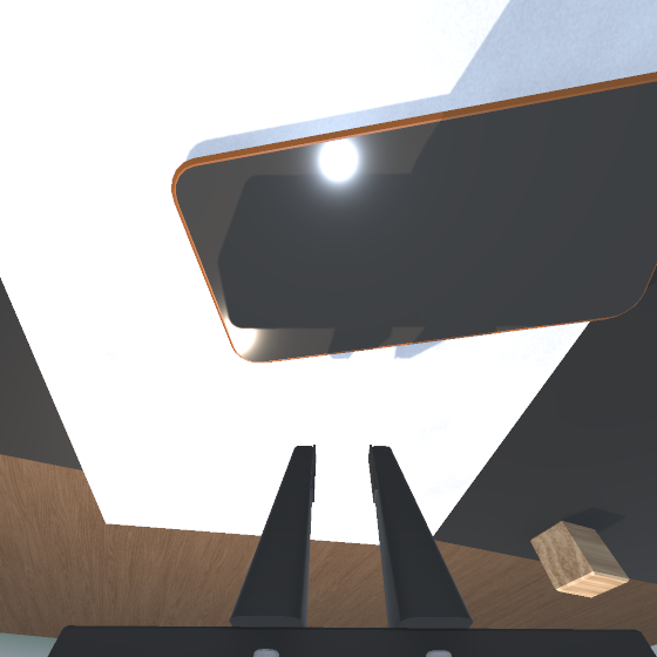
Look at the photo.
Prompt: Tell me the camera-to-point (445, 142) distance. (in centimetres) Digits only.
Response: 8.0

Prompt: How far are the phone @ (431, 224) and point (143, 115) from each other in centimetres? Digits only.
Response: 8.8

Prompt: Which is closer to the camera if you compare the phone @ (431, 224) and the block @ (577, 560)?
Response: phone

